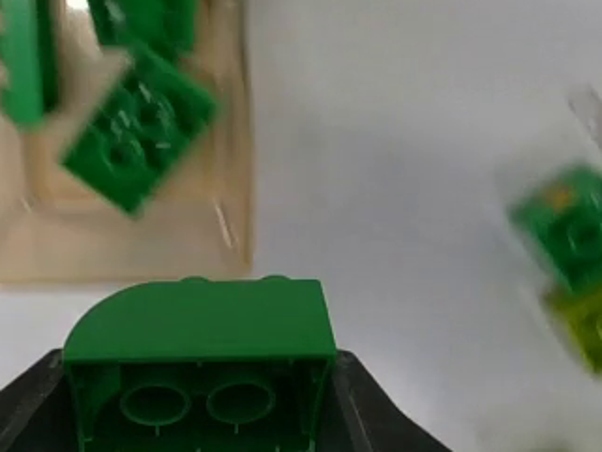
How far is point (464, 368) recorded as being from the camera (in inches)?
12.06

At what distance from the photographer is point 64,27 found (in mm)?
240

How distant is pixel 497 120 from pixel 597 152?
0.041 meters

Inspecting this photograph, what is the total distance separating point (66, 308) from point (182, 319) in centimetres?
14.9

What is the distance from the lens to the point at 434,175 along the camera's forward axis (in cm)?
28.0

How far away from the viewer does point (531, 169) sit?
0.285 metres

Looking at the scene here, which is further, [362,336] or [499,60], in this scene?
[362,336]

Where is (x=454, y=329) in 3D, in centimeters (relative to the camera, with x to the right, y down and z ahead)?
(6.0, 4.1, 30.0)

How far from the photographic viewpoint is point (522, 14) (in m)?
0.268

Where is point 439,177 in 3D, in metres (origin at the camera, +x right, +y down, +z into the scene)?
(0.050, -0.017, 0.280)

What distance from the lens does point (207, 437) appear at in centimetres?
14.3

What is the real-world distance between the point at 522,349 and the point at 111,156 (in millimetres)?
182

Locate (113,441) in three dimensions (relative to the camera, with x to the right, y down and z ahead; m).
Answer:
(-0.037, 0.042, 0.139)

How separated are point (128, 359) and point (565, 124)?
20.8cm

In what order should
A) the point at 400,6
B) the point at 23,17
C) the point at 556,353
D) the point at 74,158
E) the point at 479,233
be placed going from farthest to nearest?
the point at 556,353
the point at 479,233
the point at 400,6
the point at 74,158
the point at 23,17

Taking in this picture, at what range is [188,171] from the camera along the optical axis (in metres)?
0.262

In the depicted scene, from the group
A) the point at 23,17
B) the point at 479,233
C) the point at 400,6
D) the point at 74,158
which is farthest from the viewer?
the point at 479,233

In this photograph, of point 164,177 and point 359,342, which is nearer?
point 164,177

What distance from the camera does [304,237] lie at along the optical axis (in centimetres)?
27.8

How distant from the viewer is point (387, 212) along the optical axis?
0.281 metres

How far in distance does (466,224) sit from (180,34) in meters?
0.129

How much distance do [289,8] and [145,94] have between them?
0.193 ft
